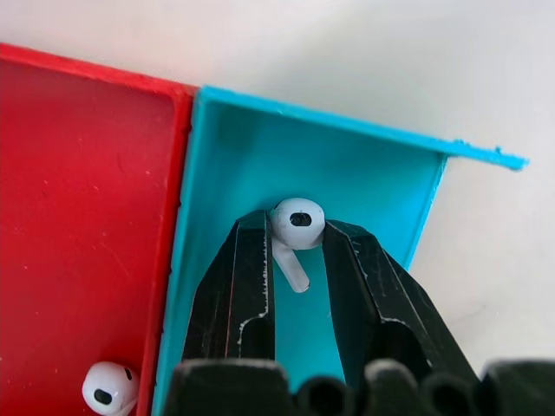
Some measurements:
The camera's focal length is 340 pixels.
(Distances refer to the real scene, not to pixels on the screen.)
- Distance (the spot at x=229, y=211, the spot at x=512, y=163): 3 inches.
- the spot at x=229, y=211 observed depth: 4 inches.
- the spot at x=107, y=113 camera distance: 4 inches.
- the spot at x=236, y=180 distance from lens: 4 inches.
